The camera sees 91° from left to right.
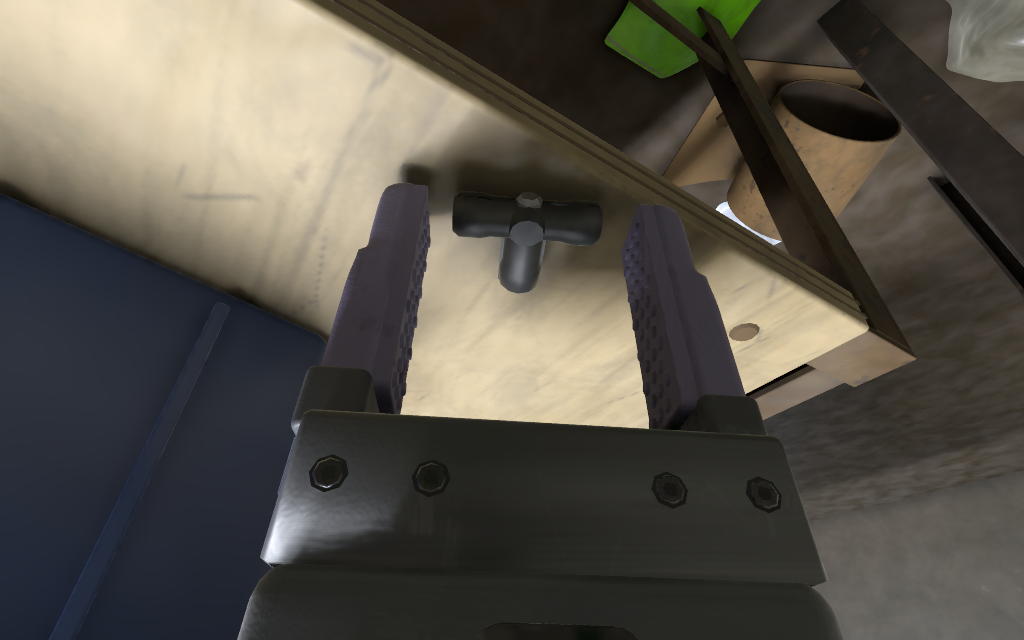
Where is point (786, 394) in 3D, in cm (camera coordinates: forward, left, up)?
(24.9, -13.4, -3.6)

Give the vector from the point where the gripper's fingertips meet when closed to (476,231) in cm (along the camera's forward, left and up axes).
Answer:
(-0.2, 1.3, -0.3)

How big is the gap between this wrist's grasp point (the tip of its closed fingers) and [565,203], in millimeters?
10

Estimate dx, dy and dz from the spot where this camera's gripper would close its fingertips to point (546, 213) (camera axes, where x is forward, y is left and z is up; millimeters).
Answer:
(-3, -4, 1)

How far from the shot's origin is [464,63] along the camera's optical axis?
0.117 m

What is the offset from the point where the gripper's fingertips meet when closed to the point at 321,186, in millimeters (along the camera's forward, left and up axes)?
(2, 53, 9)

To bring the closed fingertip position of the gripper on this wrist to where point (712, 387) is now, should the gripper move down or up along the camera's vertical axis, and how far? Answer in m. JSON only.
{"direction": "down", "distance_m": 0.037}

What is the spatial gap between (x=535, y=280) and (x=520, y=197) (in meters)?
0.027

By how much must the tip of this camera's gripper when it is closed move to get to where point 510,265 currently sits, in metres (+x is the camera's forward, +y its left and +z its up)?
(0.009, 0.005, -0.010)

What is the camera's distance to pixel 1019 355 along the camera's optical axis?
868 millimetres

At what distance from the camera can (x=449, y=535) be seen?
0.202ft

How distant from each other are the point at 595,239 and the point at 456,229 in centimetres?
3.5

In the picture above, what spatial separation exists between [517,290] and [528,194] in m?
0.029

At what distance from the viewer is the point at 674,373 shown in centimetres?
9.3

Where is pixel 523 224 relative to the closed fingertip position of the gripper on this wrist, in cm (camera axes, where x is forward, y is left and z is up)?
(-0.4, 0.2, -0.2)

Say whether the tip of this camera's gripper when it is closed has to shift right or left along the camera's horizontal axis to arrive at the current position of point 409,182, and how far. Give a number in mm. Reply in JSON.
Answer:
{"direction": "left", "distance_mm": 30}

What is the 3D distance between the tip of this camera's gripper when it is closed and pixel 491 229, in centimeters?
1.0

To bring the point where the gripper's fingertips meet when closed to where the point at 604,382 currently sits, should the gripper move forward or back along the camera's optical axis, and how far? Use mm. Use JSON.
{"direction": "forward", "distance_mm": 73}

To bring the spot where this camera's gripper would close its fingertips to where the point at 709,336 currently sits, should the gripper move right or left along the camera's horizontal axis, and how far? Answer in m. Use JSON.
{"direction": "right", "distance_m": 0.033}

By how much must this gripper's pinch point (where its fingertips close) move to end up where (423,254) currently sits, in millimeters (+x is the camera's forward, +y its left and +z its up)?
(-11, 25, -10)
